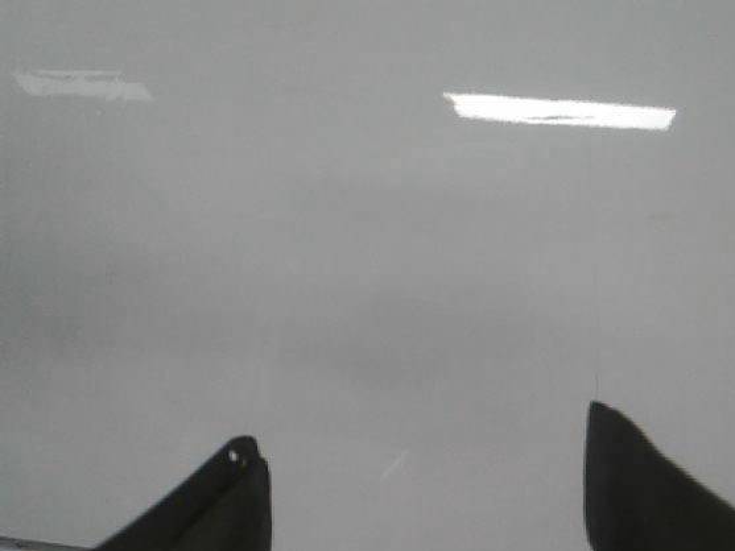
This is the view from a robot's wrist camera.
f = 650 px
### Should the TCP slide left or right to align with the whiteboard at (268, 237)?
left

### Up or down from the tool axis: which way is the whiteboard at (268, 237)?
down

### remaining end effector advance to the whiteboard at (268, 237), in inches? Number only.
10.2

